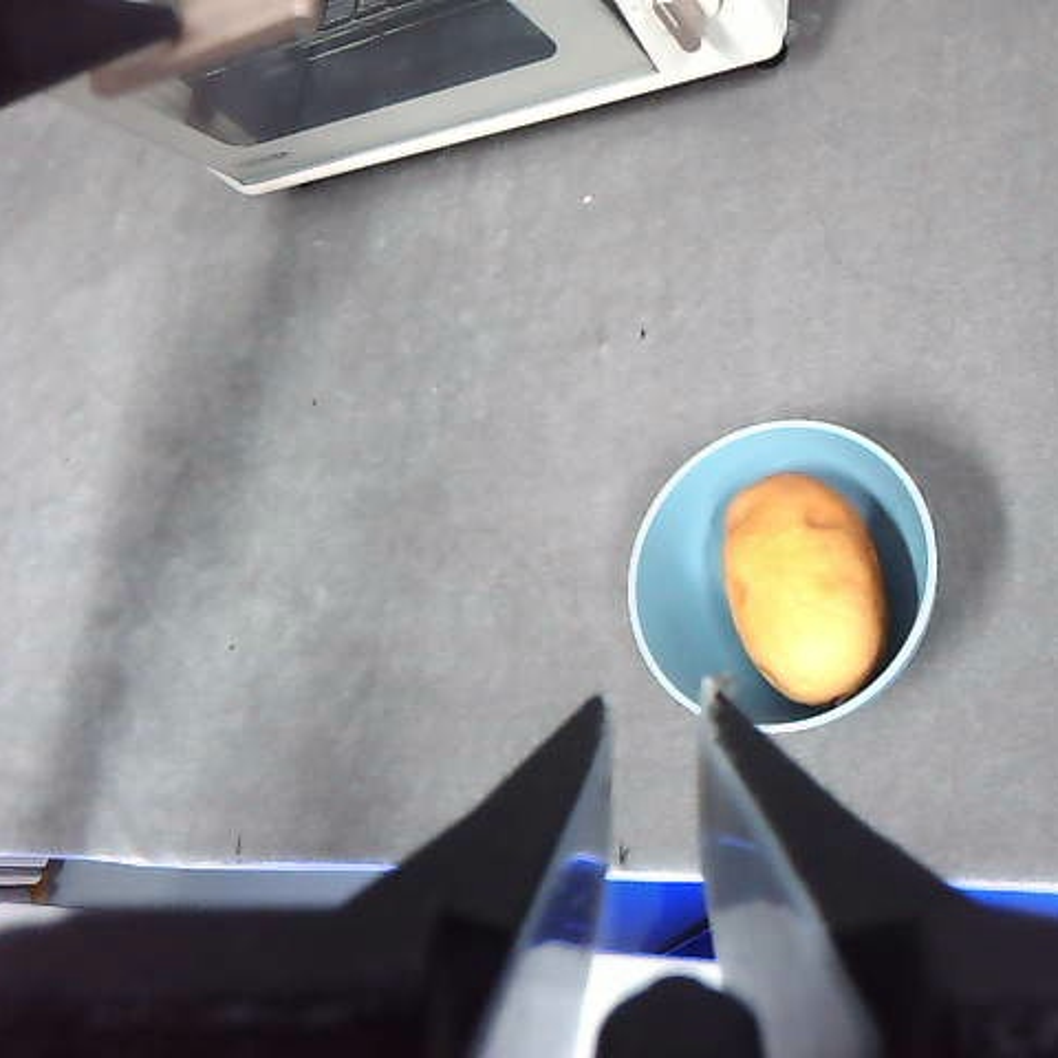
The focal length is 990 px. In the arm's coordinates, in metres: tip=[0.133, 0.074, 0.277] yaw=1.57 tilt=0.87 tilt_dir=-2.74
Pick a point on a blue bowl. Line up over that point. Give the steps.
Blue bowl: at (684, 596)
Going straight down, the gripper lands at: (972, 869)
Error right in the image ~ -0.099 m
Error up in the image ~ 0.107 m
Image right, in the arm's axes = (cos(yaw), sin(yaw)) = (cos(1.57), sin(1.57)) = (0.001, 1.000)
Image up, in the arm's axes = (-sin(yaw), cos(yaw)) = (-1.000, 0.001)
Move = error right * image right + error up * image up = -0.099 * (0.001, 1.000) + 0.107 * (-1.000, 0.001) = (-0.107, -0.099) m
Goal = tip + move = (0.133, 0.074) + (-0.107, -0.099) = (0.026, -0.025) m
Distance to move = sqrt((-0.107)**2 + (-0.099)**2) = 0.146 m
Lined up already (within 0.02 m)? 0.146 >= 0.02, so no
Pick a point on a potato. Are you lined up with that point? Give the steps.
Potato: at (803, 587)
Going straight down, the gripper lands at: (972, 869)
Error right in the image ~ -0.038 m
Error up in the image ~ 0.092 m
Image right, in the arm's axes = (cos(yaw), sin(yaw)) = (cos(1.57), sin(1.57)) = (0.001, 1.000)
Image up, in the arm's axes = (-sin(yaw), cos(yaw)) = (-1.000, 0.001)
Move = error right * image right + error up * image up = -0.038 * (0.001, 1.000) + 0.092 * (-1.000, 0.001) = (-0.092, -0.038) m
Goal = tip + move = (0.133, 0.074) + (-0.092, -0.038) = (0.041, 0.036) m
Distance to move = sqrt((-0.092)**2 + (-0.038)**2) = 0.100 m
Lined up (within 0.02 m)? 0.100 >= 0.02, so no
